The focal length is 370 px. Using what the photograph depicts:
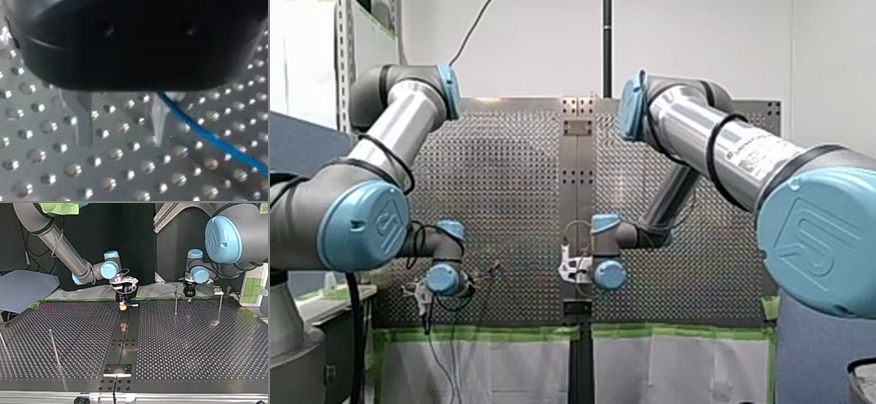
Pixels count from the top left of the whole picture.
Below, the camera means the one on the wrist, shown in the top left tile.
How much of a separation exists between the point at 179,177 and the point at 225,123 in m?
0.064

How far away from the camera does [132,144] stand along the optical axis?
0.711 feet

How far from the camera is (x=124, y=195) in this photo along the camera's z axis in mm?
193

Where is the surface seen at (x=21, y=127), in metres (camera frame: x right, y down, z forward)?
(-0.060, 0.015, 0.194)

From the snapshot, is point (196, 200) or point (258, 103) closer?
point (196, 200)

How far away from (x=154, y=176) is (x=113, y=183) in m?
0.027

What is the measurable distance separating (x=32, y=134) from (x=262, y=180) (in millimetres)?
146

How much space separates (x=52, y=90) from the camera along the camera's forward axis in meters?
0.218

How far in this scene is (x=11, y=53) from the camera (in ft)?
0.735

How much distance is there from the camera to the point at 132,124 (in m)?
0.227

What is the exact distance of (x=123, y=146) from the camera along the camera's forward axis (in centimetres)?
21.3

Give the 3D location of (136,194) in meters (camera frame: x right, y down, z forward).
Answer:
(0.001, 0.050, 0.197)

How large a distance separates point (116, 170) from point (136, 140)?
26 millimetres

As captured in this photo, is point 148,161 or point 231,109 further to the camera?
point 231,109

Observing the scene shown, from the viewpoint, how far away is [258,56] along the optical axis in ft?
1.081

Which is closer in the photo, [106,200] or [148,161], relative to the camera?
[106,200]

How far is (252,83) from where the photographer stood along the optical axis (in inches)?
11.88

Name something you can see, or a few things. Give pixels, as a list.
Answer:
- blue cable (230,148)
